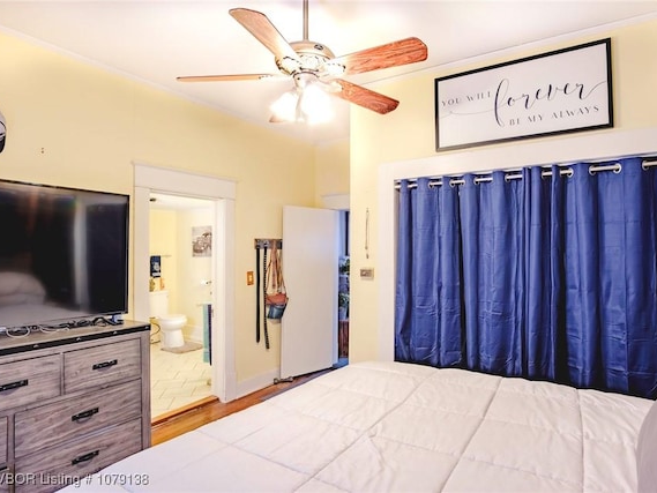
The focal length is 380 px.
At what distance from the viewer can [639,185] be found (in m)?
1.96

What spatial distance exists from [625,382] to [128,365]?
9.16 ft

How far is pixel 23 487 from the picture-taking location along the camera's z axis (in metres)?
1.88

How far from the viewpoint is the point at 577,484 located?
42.0 inches

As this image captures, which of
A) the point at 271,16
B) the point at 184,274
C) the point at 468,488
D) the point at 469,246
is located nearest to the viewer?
the point at 468,488

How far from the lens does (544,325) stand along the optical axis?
224 cm

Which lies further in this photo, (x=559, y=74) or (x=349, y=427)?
(x=559, y=74)

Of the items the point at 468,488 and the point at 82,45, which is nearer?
the point at 468,488

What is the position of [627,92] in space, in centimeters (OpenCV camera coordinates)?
(160, -82, 201)

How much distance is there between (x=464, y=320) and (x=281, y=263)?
6.73ft

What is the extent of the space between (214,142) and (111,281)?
1522 millimetres

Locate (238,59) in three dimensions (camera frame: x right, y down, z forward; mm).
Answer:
(-587, -1225, 2528)

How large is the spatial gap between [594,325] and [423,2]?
6.34 ft

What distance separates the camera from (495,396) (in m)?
1.72

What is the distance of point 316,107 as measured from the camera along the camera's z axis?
1.99m

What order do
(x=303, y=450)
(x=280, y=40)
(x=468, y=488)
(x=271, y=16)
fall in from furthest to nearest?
(x=271, y=16), (x=280, y=40), (x=303, y=450), (x=468, y=488)

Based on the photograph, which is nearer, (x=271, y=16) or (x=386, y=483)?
(x=386, y=483)

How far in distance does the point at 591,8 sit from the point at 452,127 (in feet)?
2.94

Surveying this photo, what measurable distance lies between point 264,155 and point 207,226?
216cm

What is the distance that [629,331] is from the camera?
1990 mm

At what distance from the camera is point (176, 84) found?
298 cm

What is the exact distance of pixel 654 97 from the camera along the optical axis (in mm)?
1951

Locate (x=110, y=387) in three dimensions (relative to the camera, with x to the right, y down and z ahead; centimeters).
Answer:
(-125, 81, 224)
